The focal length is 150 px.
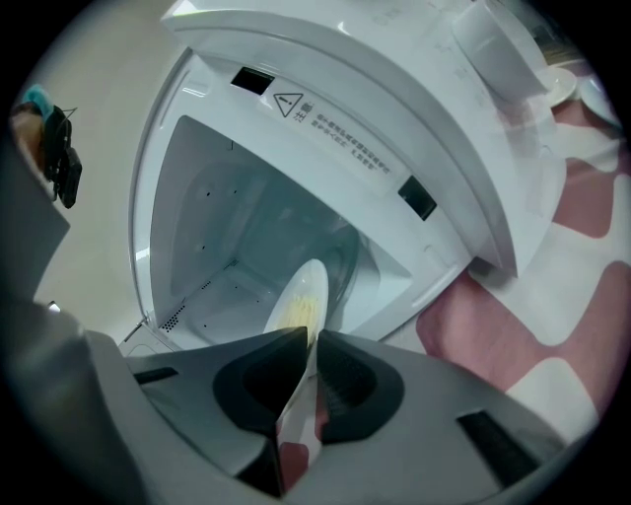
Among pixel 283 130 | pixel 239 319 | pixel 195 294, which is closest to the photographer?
pixel 283 130

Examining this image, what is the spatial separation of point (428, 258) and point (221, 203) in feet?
0.860

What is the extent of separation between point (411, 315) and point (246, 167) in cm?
25.6

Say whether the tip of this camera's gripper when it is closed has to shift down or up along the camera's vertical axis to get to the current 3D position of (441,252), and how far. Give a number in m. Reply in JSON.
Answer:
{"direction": "up", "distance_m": 0.052}

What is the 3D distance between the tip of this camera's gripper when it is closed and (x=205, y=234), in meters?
0.216

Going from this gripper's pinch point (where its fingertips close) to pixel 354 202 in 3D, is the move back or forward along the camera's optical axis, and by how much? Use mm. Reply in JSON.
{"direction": "back", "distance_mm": 39}

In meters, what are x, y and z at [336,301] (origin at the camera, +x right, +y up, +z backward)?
(0.023, -0.054, -0.152)

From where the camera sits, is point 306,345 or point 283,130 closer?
point 283,130

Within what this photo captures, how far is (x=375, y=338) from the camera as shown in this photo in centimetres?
10.7

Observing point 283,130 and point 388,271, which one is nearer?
point 283,130

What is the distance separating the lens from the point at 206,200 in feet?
0.533

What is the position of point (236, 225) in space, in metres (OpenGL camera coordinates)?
(-0.169, 0.054, -0.294)

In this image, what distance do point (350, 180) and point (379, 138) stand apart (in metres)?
0.024

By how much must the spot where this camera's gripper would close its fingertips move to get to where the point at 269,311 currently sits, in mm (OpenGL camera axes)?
(-104, -94, -234)

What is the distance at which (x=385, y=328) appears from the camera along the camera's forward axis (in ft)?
0.334

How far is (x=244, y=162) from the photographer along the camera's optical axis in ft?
0.553

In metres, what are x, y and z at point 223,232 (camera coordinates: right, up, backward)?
(-0.182, 0.036, -0.267)

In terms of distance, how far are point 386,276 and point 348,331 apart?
53 millimetres

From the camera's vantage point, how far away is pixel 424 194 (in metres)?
0.063

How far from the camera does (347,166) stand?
0.062 meters

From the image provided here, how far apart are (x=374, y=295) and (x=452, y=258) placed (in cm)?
6.1

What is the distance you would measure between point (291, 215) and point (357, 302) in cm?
25.4

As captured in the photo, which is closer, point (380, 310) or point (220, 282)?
point (380, 310)

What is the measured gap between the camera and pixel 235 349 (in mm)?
61

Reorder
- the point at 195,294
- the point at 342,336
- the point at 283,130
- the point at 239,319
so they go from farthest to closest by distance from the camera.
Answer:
the point at 239,319
the point at 195,294
the point at 342,336
the point at 283,130

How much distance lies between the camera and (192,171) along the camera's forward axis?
0.094 meters

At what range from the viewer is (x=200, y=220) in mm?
176
